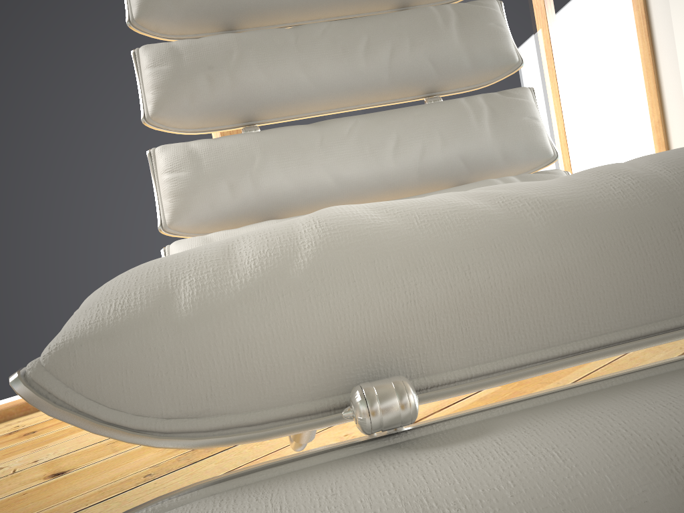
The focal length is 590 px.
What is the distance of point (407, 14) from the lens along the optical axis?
33.8 inches

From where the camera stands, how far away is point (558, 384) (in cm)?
109

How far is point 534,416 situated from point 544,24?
3148mm

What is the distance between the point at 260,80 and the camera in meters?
0.81

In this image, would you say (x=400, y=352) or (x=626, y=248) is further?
(x=626, y=248)

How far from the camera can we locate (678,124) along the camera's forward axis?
353 cm

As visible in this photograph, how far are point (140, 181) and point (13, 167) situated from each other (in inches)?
13.5

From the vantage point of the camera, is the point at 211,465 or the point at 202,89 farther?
the point at 211,465

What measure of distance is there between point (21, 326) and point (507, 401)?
5.45 ft

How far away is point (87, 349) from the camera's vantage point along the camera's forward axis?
0.79ft

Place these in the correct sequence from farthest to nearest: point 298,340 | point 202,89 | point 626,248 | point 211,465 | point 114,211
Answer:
point 114,211
point 211,465
point 202,89
point 626,248
point 298,340

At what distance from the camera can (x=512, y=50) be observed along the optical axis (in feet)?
2.90

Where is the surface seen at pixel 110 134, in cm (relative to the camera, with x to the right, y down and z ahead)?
(-69, -31, 177)

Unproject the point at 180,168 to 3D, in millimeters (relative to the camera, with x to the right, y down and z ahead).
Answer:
(-207, -90, 758)

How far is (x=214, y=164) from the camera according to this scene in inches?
29.8

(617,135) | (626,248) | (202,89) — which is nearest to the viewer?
(626,248)

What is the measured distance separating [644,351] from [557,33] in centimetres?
230

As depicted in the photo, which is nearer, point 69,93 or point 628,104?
point 69,93

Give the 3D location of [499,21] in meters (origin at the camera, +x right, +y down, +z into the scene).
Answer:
(0.23, -0.32, 0.88)

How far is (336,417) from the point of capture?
251mm

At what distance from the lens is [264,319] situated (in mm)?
252

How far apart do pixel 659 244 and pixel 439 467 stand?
0.52ft

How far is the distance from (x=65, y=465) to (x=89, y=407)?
3.51 feet
